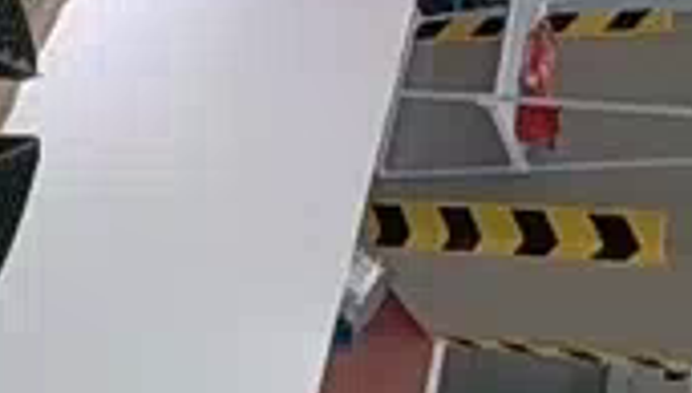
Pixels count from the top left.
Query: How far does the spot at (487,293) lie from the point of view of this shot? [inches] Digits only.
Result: 98.5
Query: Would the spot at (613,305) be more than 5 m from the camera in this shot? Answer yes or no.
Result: no
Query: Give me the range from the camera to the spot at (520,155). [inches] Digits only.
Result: 84.0
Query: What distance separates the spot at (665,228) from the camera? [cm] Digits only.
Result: 204.8
